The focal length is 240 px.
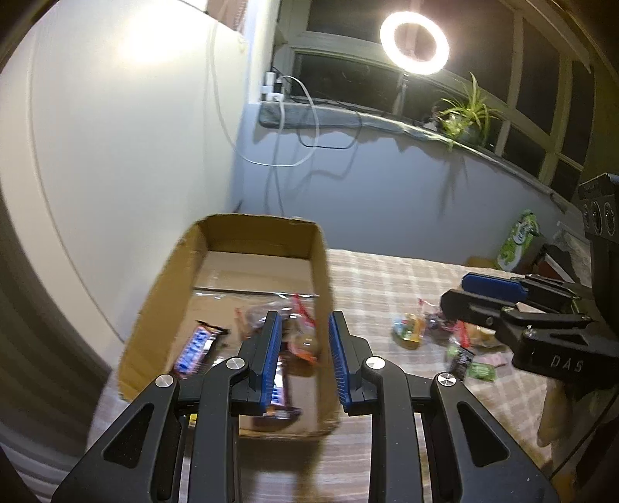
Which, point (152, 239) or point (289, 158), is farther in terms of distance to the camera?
point (289, 158)

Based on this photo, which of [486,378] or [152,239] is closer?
[486,378]

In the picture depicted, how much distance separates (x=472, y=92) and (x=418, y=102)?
23.8cm

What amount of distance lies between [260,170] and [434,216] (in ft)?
2.057

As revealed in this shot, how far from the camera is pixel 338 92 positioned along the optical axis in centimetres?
114.3

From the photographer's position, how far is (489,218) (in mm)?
749

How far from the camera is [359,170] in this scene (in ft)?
2.282

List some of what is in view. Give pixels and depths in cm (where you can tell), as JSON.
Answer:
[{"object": "green bag", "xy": [520, 240]}, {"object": "blue chocolate bar", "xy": [197, 346], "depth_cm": 19.4}, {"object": "open cardboard box", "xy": [323, 266], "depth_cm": 26.6}, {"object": "plant", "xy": [464, 112], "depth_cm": 56.3}]

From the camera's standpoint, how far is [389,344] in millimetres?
253

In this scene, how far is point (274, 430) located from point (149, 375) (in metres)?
0.122

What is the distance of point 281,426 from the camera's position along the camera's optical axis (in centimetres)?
16.4

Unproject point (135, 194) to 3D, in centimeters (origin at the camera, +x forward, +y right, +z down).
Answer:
(22.4, -20.2, -7.5)

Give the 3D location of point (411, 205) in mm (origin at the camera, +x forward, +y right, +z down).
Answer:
(755, 367, -178)

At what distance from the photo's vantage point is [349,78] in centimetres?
108.7

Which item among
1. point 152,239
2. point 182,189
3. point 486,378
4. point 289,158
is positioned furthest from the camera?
point 289,158

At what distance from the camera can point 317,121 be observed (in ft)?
1.980

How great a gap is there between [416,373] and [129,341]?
285 millimetres

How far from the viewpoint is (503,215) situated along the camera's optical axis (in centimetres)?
73.3
